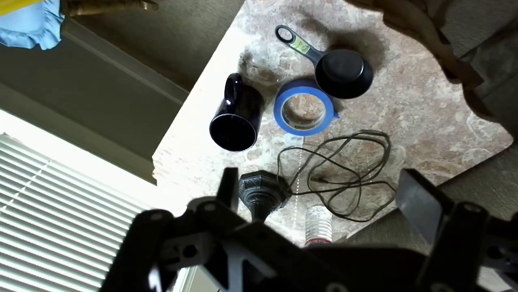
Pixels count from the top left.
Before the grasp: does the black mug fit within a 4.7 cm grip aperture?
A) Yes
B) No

B

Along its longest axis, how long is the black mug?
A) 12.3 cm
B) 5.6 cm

A

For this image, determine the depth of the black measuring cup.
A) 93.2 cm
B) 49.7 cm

B

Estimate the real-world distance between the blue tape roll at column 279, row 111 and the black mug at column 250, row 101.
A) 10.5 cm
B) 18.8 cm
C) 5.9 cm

C

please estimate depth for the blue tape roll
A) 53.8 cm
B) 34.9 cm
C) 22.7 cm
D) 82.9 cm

A

